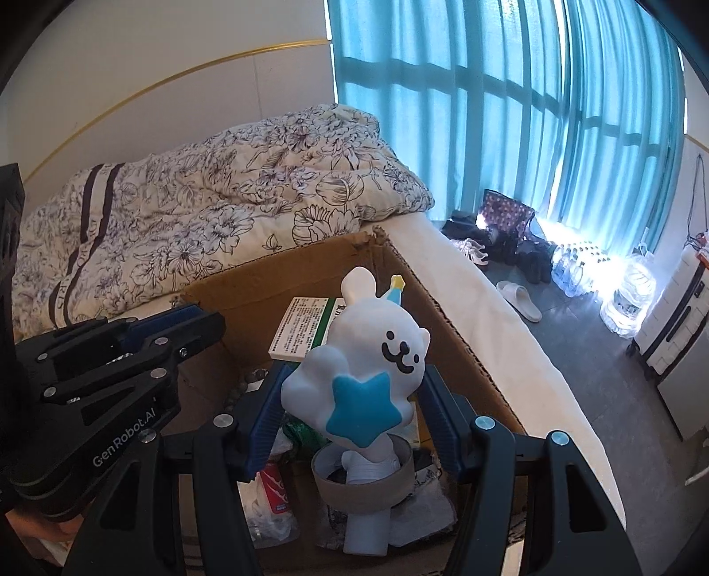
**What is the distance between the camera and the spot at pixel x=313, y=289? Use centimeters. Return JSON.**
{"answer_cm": 29.3}

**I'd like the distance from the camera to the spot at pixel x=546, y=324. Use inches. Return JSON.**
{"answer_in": 43.6}

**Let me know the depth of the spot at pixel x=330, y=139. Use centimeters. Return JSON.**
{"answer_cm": 60.5}

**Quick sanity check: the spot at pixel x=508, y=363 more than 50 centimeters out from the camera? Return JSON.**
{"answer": false}

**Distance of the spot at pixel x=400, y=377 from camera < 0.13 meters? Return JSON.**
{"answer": true}

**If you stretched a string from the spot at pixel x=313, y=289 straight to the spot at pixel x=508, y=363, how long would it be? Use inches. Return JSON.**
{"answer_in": 10.3}

